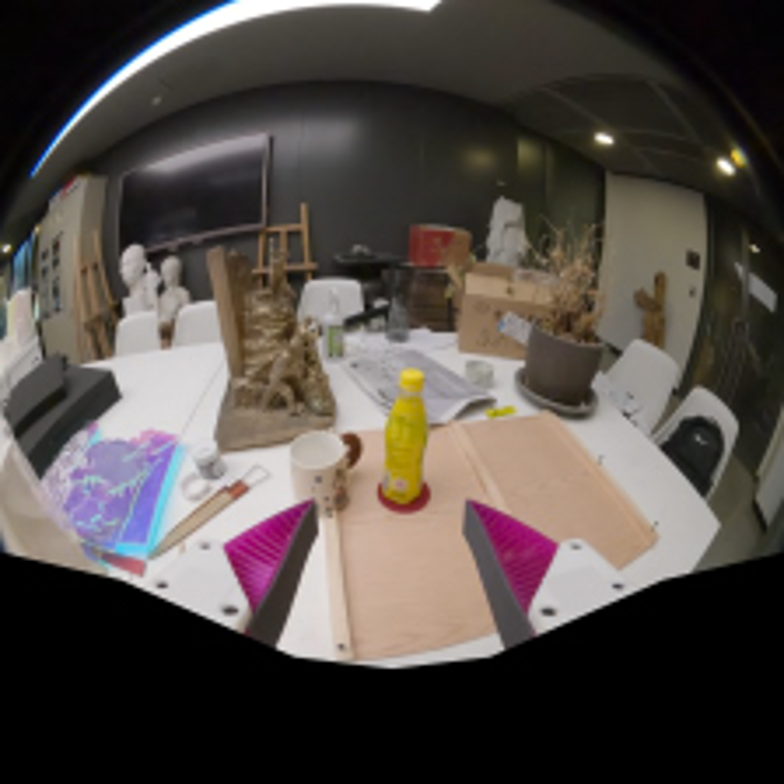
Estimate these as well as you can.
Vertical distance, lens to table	40.6 cm
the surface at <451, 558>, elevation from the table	0.0 cm
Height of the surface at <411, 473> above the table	7.9 cm
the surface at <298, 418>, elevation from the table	3.7 cm
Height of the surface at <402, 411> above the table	18.3 cm
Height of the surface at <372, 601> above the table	0.0 cm
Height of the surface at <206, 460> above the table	5.0 cm
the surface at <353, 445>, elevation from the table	6.7 cm
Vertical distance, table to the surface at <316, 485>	8.2 cm
